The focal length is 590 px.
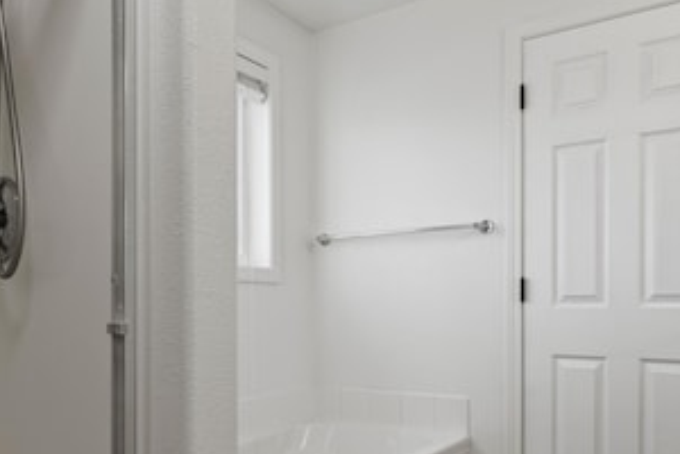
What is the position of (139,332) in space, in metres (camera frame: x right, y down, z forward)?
(-0.31, 0.17, 0.91)

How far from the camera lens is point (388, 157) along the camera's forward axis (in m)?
2.62

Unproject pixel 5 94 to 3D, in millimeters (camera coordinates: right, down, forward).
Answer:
(-662, -255, 1223)

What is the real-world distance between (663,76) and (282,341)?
1.78 meters

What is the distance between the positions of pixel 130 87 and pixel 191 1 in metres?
0.16

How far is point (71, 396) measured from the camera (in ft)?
3.40

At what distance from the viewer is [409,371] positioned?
245 centimetres

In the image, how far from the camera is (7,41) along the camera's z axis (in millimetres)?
1233

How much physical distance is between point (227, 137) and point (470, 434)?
1.76 metres

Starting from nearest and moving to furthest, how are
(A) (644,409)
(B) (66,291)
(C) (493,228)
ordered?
(B) (66,291)
(A) (644,409)
(C) (493,228)

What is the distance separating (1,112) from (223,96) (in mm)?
546

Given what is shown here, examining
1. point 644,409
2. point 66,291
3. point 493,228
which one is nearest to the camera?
point 66,291

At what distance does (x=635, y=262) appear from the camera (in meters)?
2.01

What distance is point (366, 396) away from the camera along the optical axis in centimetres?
254

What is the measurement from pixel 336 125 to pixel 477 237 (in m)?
0.88

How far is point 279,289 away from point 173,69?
5.67 ft

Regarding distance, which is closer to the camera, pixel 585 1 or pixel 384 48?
pixel 585 1

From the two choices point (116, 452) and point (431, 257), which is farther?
point (431, 257)

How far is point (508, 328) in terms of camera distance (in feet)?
7.30

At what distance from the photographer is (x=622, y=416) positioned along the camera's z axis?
1.98 meters

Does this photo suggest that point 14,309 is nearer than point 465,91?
Yes

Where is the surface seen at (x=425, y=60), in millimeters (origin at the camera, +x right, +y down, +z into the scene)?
(370, -697, 2576)

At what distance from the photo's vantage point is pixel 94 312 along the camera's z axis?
1.00 m
